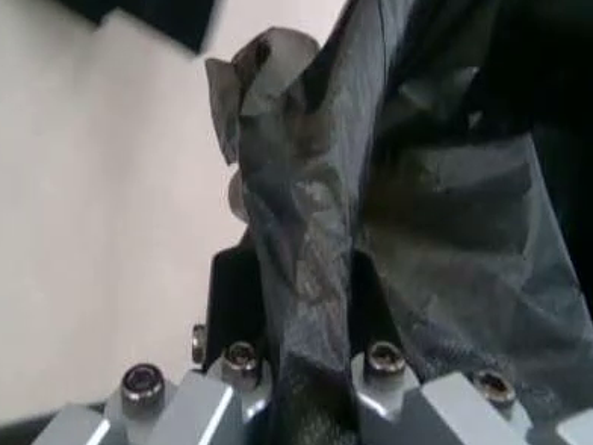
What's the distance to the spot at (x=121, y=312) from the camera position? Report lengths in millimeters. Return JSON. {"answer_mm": 521}
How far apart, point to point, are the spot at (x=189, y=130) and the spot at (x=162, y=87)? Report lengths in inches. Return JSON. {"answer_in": 1.8}
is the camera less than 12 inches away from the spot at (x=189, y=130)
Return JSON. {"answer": false}
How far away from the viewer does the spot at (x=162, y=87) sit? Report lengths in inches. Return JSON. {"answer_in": 17.6}
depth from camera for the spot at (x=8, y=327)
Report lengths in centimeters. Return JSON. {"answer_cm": 43.7}
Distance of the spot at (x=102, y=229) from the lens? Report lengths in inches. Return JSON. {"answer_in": 18.2}
